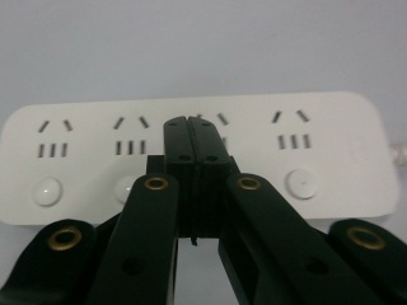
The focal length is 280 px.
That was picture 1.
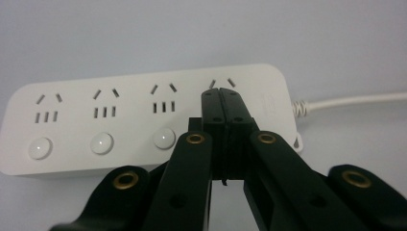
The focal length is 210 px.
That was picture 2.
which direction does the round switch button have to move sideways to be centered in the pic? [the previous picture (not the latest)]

Left.

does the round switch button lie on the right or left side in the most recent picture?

Left.

